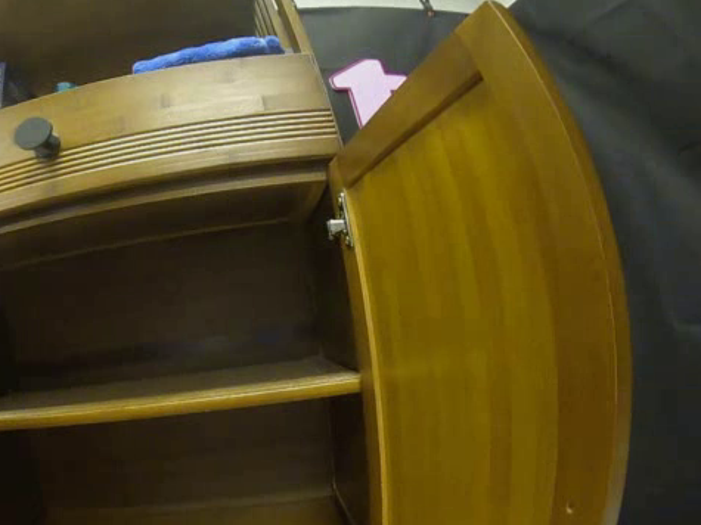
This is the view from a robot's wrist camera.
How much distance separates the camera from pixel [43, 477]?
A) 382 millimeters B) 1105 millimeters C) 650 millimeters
C

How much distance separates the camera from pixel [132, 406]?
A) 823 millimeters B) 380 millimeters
B

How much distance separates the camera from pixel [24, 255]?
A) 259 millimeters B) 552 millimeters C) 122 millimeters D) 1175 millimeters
B

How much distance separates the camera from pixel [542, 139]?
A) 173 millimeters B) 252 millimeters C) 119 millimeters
A

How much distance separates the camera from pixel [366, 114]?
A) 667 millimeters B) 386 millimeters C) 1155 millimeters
C

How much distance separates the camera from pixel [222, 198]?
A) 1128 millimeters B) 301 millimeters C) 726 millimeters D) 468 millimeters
D

